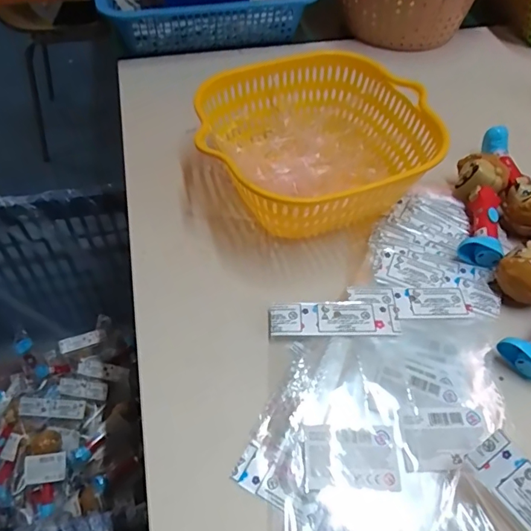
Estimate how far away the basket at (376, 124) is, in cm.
44.4
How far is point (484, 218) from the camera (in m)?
0.409
